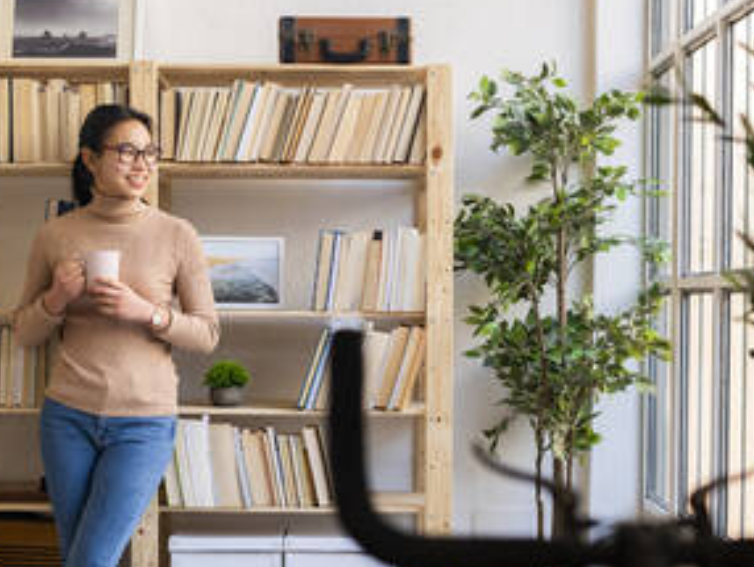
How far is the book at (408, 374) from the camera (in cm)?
393.9
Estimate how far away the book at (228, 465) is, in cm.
396.5
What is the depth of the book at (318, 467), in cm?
397.5
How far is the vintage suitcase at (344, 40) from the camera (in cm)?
396.5
